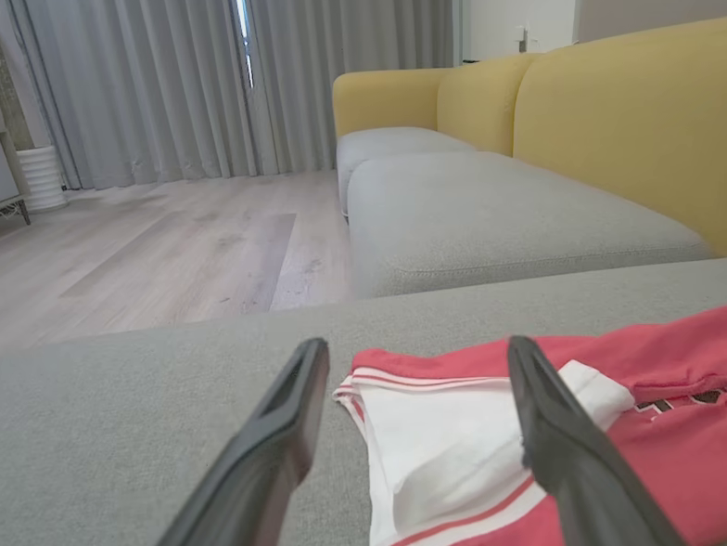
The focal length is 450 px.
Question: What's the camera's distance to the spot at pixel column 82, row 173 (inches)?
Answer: The camera is 141.2 inches from the spot at pixel column 82, row 173.

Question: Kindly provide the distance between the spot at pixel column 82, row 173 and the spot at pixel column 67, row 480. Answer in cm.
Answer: Roughly 391.5 centimetres.

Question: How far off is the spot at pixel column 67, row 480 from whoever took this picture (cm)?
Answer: Close to 25.7 centimetres.

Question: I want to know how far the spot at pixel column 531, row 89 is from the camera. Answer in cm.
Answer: Looks like 144.5 centimetres.

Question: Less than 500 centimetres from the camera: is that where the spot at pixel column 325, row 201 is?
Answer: yes

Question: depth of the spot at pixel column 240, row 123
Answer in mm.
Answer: Approximately 3542 millimetres.

